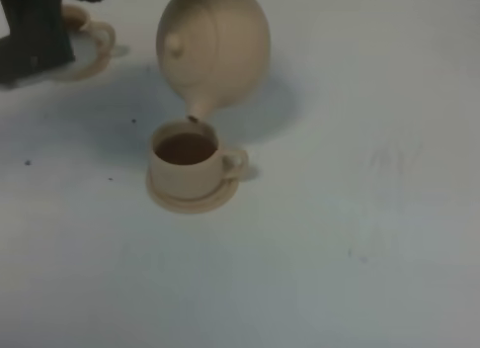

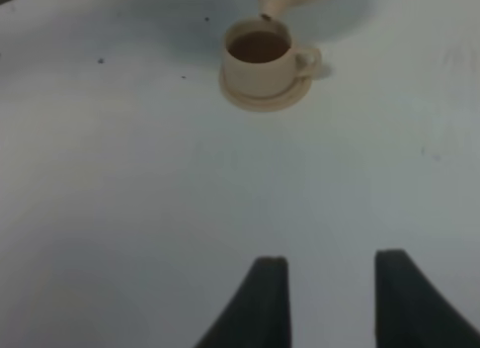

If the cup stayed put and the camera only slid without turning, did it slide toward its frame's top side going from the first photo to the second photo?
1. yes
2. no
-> 2. no
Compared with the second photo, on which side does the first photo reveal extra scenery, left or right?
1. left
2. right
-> 2. right
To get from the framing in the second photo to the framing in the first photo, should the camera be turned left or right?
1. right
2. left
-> 1. right
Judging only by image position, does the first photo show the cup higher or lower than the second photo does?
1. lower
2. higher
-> 1. lower
